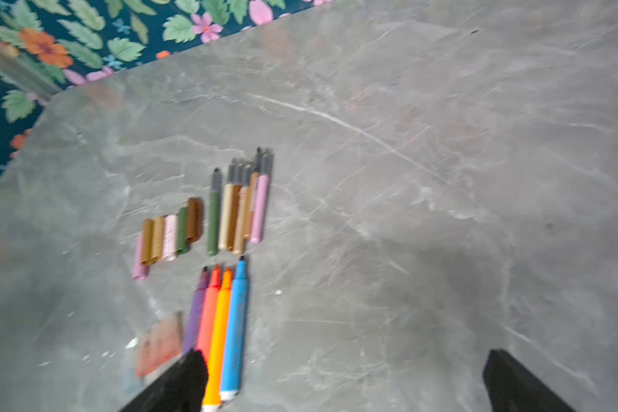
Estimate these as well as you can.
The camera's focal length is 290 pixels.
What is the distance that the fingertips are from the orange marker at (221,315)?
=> 22.8 centimetres.
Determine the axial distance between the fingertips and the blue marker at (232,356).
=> 11.4 centimetres.
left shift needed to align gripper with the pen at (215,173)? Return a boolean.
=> True
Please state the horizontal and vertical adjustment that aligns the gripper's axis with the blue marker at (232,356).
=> 9.9 centimetres left and 15.1 centimetres down.
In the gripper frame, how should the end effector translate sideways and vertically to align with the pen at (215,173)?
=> 16.9 centimetres left and 5.7 centimetres down.
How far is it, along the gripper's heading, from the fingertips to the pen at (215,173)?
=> 30.4 centimetres.
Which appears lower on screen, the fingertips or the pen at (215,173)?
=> The fingertips.
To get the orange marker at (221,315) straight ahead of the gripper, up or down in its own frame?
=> Down.
